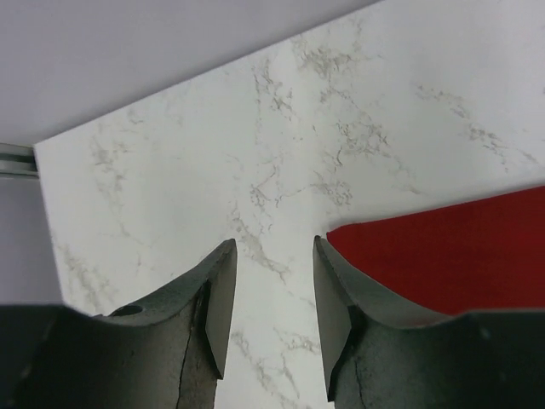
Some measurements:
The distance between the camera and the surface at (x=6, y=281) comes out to 348 millimetres.
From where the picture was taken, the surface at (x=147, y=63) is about 262 millimetres away.
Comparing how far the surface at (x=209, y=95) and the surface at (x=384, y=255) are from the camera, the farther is the surface at (x=209, y=95).
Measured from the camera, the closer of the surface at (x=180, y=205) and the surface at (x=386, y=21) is the surface at (x=386, y=21).
